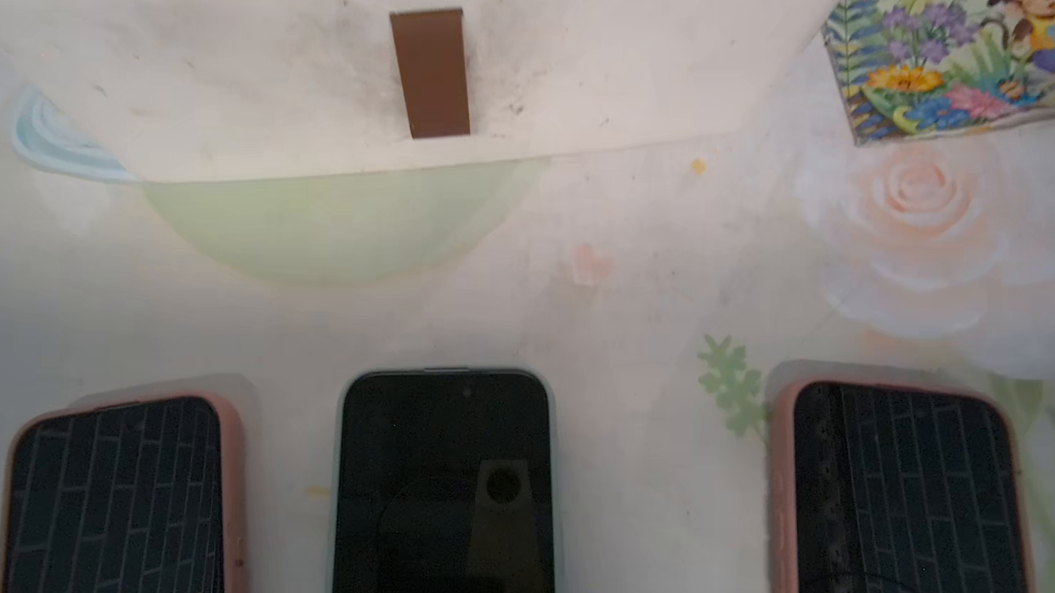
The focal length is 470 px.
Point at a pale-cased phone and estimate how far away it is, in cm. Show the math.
Pixel: (443, 550)
Opposite edges: (333, 560), (557, 560)
Apparent span = 557 - 333 = 224 px
Physical span ≈ 7.1 cm
Distance from the camera = focal length × physical span / apparent span = 470 × 7.1 / 224 = 14.9 cm
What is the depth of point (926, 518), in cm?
15.3
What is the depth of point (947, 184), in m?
0.188
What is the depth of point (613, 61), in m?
0.150
